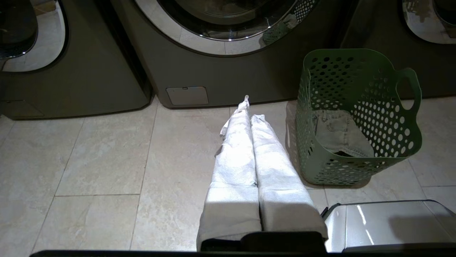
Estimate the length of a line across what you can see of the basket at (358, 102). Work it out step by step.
True size ≈ 40.1 cm
Edge pixels: (358, 48), (359, 181)
Size in the image = sqrt((359 - 358)^2 + (181 - 48)^2) = 133 px
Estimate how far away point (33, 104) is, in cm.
91.3
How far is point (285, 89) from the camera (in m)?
0.909
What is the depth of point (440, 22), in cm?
63.3
